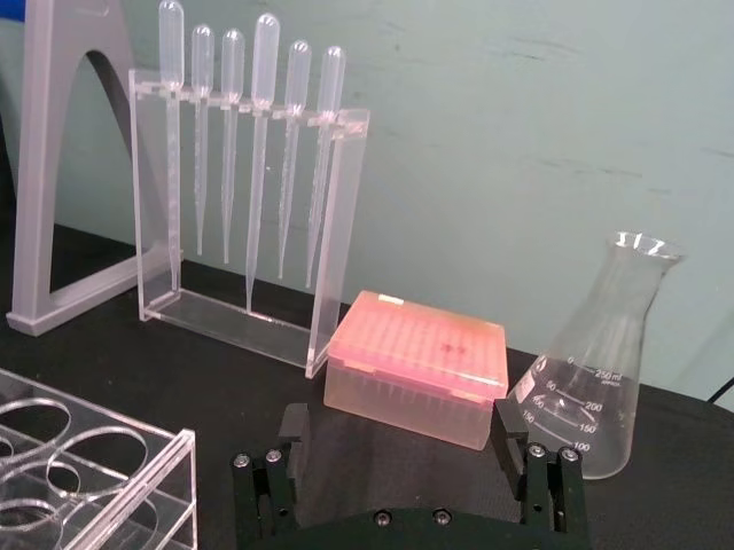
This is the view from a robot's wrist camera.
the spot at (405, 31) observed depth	61.2 cm
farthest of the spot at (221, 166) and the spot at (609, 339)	the spot at (221, 166)
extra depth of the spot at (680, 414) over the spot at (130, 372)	5.6 cm
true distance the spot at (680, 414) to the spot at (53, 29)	53.1 cm
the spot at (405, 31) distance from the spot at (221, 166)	36.2 cm
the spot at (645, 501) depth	27.7 cm
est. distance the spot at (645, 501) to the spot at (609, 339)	11.0 cm
